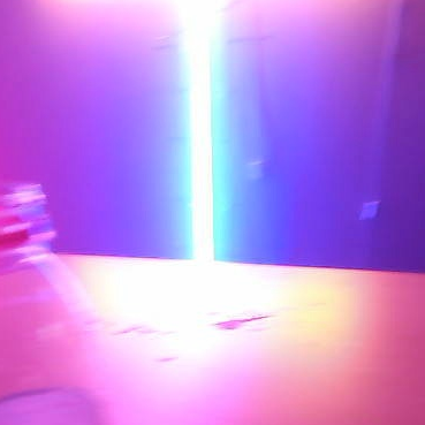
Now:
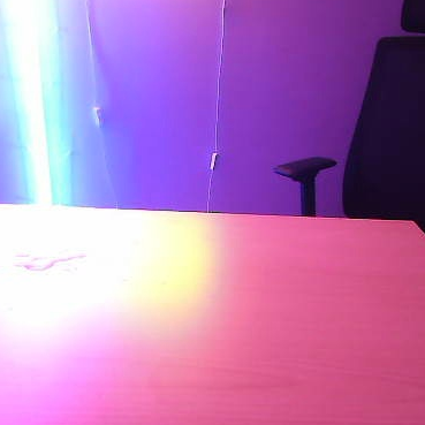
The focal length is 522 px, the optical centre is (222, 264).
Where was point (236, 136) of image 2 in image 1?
[396, 185]
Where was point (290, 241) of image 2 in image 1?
out of view
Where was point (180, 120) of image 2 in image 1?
[336, 172]
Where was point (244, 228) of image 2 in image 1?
out of view
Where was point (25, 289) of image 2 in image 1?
[217, 349]
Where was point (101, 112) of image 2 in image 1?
[259, 167]
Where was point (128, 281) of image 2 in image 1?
[315, 345]
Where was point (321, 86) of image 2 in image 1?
out of view
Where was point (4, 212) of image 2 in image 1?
[187, 270]
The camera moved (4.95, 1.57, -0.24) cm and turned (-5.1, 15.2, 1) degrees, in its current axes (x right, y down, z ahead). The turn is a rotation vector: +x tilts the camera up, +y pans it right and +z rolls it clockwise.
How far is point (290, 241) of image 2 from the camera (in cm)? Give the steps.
Same point in image 1: out of view, so can't triangulate
Estimated depth ≈ 65.1 cm
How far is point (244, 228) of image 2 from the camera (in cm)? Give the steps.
Same point in image 1: out of view, so can't triangulate
Estimated depth ≈ 68.1 cm
